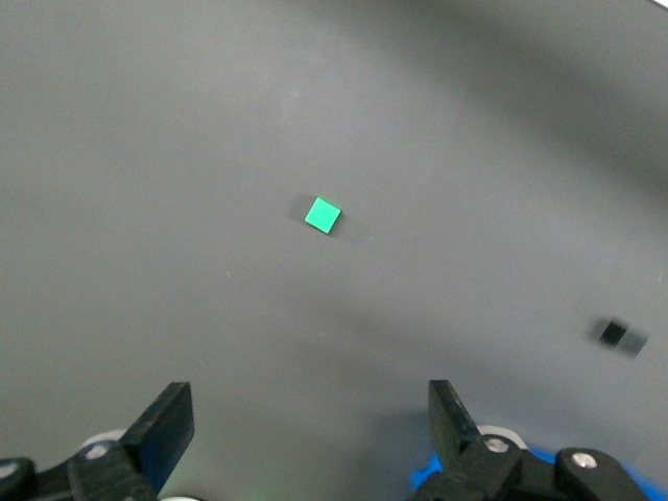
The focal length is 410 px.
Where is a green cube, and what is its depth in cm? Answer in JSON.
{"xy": [324, 214], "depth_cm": 56.2}
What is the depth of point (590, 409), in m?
0.623
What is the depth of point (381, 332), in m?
0.602
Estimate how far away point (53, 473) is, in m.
0.105
